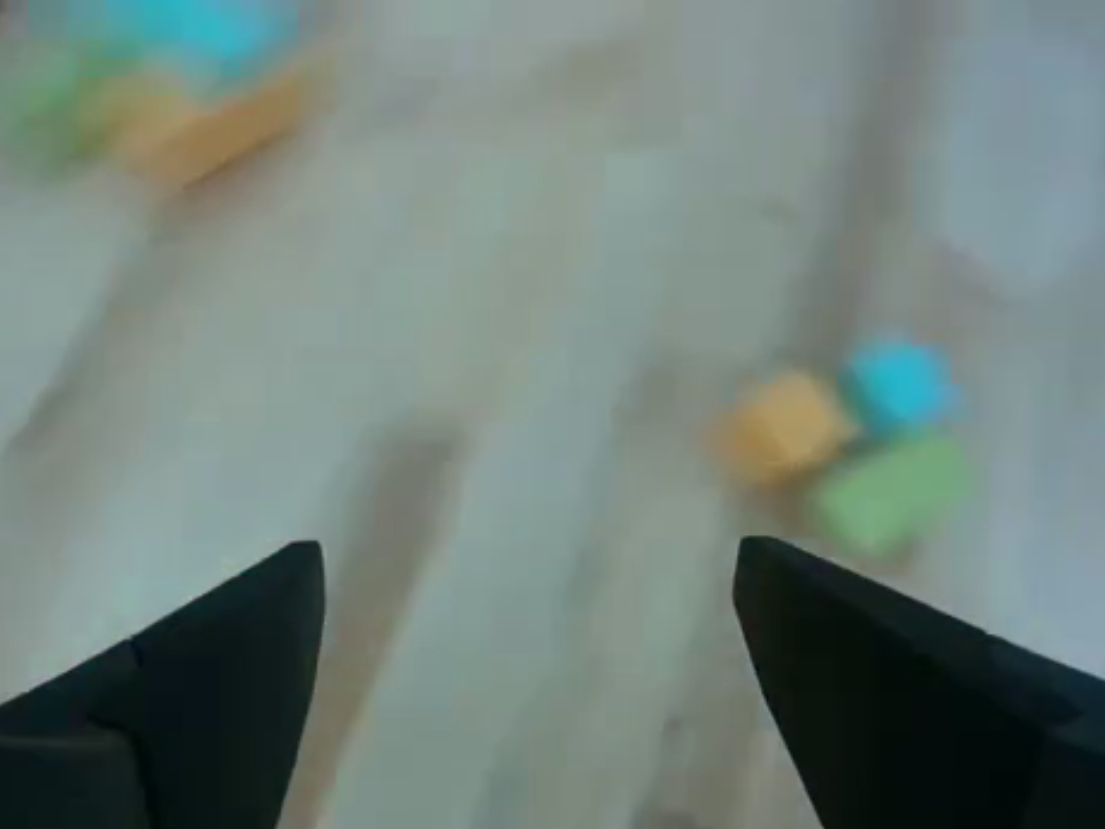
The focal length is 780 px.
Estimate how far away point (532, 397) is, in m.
0.276
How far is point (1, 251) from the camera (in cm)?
25.2
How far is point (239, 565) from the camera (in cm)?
24.0
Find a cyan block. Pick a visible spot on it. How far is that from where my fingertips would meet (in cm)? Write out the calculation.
Where the fingertips would meet: pixel (531, 577), depth ≈ 11.0 cm
Cyan block: pixel (902, 395), depth ≈ 27.2 cm
Ahead = object depth - fingertip depth = 27.2 - 11.0 = 16.2 cm
Right of the fingertips ≈ 14.6 cm
Down from the fingertips ≈ -3.5 cm
Distance = √(ahead² + right² + down²) = √(16.2² + 14.6² + (-3.5)²) = 22.1 cm
